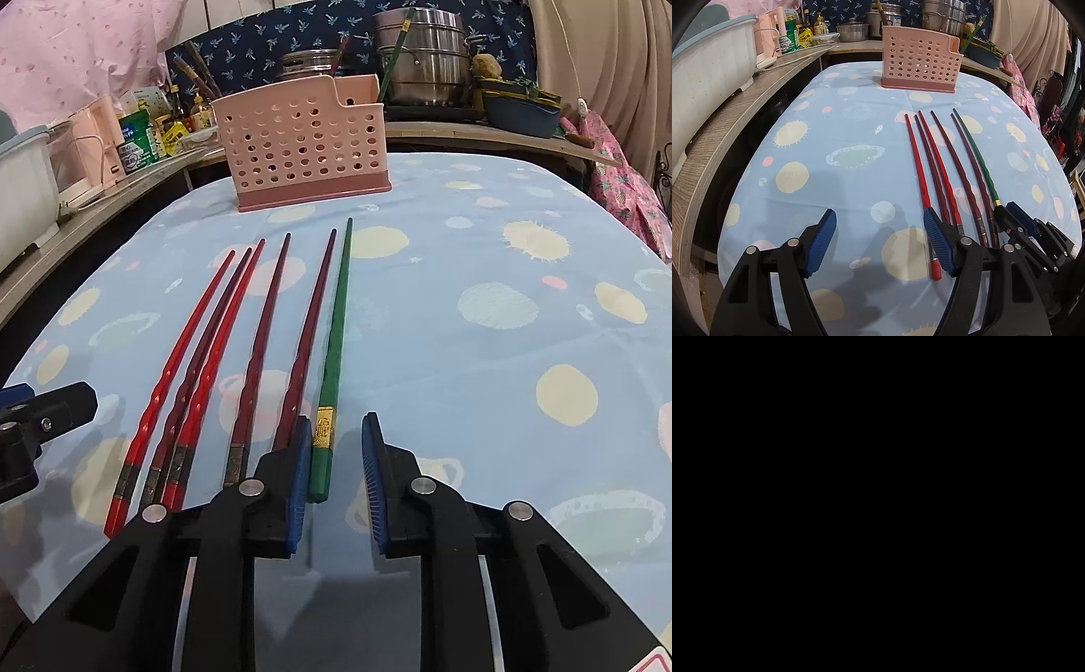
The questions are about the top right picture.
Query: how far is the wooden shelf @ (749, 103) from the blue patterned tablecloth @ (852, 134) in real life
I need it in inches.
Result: 7.8
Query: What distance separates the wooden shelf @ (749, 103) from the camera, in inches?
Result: 7.3
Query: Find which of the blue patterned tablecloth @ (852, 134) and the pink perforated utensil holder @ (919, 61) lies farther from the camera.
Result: pink perforated utensil holder
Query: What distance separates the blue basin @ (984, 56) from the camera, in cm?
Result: 54.8
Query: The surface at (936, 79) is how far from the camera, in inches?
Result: 12.1
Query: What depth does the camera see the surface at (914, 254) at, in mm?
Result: 128
